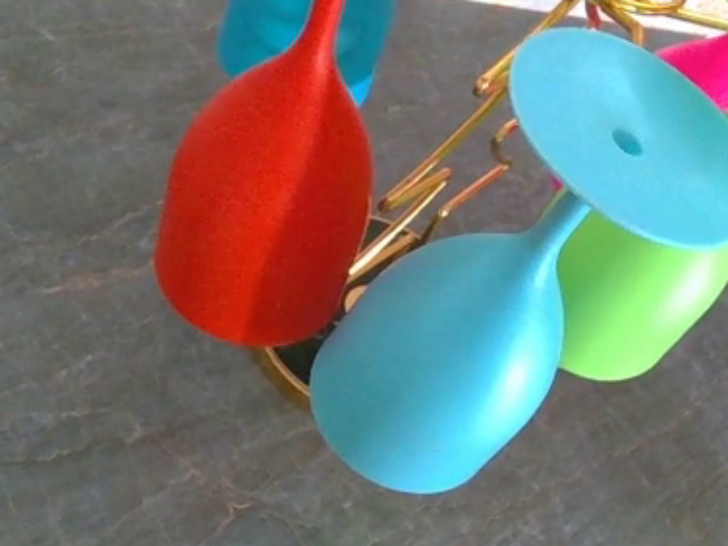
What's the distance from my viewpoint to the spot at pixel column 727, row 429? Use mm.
About 567 mm.
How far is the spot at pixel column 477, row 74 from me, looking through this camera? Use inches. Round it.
Approximately 28 in.
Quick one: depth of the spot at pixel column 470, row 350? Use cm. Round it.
I'd estimate 24 cm.
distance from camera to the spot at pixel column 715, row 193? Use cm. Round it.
The spot at pixel column 715, row 193 sits about 19 cm away.
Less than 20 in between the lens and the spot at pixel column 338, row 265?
Yes.
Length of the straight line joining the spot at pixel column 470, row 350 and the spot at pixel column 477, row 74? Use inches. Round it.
approx 20 in
